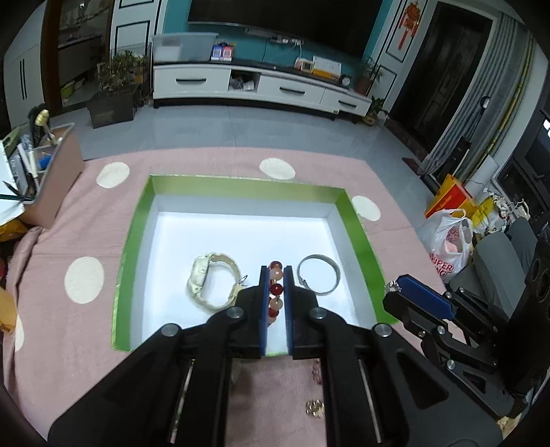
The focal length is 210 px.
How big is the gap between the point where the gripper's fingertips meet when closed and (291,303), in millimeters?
42

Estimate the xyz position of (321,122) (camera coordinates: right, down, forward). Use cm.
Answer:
(44.5, -90.2, 182.5)

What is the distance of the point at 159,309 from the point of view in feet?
0.65

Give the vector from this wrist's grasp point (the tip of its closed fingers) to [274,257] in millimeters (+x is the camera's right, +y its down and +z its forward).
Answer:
(0, 19, 153)

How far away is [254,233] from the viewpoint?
0.30 meters

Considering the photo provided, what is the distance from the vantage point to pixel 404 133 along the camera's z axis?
216.7 cm

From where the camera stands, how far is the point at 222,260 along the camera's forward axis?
24.2 cm

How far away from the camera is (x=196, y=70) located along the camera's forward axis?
3.946 ft

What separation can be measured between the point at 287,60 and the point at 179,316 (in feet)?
6.87

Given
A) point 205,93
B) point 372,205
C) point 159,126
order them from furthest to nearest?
point 205,93 → point 159,126 → point 372,205

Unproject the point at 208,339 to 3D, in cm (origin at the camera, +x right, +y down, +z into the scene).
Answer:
(-2.3, 4.2, 6.2)

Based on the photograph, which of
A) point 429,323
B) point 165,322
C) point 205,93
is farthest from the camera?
point 205,93

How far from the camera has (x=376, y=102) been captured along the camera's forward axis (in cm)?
200.9

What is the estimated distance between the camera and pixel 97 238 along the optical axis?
223 millimetres

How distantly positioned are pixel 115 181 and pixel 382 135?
2.57 m

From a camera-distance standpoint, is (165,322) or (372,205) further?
(372,205)

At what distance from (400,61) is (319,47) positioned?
112.4 cm

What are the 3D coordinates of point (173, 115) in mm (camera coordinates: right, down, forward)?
(-762, -769, 1320)

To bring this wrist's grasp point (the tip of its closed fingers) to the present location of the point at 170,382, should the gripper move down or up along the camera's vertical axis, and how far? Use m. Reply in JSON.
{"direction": "down", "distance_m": 0.017}

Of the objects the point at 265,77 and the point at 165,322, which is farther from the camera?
the point at 265,77

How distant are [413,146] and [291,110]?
5.181ft

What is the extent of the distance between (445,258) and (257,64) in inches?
72.85

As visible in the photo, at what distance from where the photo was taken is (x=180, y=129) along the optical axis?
4.019ft

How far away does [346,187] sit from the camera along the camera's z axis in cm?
43.4

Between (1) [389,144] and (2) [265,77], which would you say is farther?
(1) [389,144]

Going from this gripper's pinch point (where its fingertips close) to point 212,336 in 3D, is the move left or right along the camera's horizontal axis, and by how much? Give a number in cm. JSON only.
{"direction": "left", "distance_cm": 2.2}
